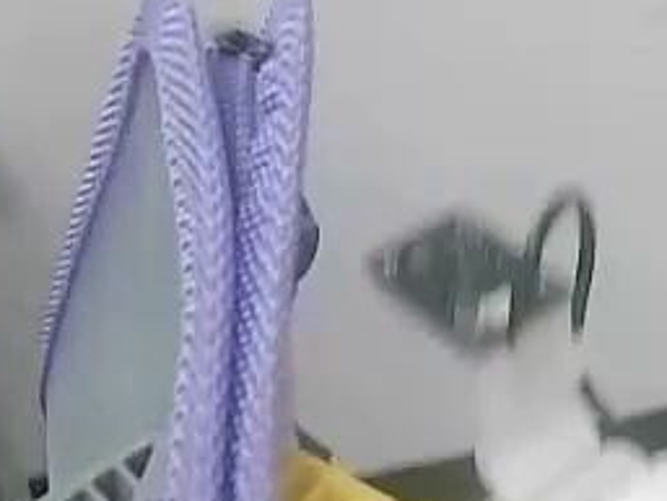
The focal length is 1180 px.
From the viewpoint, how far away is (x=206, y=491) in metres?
0.110

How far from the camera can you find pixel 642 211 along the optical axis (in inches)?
38.11

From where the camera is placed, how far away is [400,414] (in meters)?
1.301

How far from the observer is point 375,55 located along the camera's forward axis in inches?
49.71

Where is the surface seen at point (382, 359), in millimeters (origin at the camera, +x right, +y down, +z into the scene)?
(55, 122, 1322)

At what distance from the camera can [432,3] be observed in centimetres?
117.2

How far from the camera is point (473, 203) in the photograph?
1.151 metres

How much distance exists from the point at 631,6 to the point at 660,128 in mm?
102

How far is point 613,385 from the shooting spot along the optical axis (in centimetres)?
101.3

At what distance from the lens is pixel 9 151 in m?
1.896

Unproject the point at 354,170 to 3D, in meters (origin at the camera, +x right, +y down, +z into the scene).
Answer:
(0.023, -0.091, 1.327)

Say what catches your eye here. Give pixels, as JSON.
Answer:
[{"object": "pouch", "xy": [224, 302]}]
